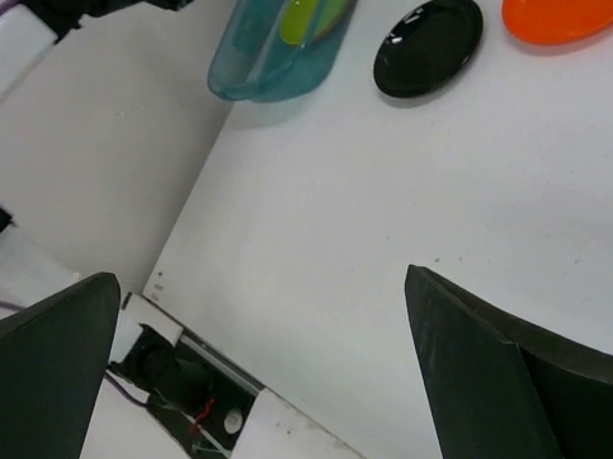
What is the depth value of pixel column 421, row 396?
around 475 mm
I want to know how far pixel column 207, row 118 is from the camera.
around 943 mm
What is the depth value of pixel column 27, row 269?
around 494 mm
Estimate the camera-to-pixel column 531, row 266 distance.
around 454 mm
